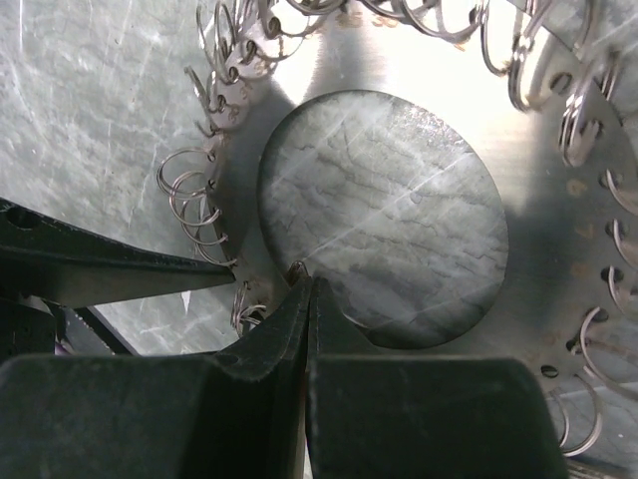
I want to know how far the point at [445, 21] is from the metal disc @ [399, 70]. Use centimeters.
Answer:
1.5 centimetres
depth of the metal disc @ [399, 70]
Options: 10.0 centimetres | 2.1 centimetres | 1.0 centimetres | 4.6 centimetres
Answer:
10.0 centimetres
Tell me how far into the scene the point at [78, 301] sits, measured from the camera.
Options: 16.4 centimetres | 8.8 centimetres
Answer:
16.4 centimetres
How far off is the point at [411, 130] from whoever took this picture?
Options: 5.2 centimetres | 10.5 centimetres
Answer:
10.5 centimetres
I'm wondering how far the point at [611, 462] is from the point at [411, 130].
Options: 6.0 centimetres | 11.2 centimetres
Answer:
11.2 centimetres
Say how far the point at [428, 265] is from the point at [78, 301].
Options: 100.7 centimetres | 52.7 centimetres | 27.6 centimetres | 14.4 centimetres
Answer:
14.4 centimetres
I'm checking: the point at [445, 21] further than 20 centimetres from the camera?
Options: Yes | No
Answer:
No
